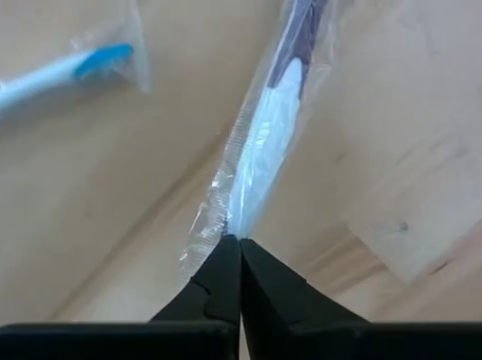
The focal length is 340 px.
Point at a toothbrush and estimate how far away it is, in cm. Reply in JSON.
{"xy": [274, 116], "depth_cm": 12.9}
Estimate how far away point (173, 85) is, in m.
0.13
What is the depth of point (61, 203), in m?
0.14
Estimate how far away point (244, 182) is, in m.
0.12
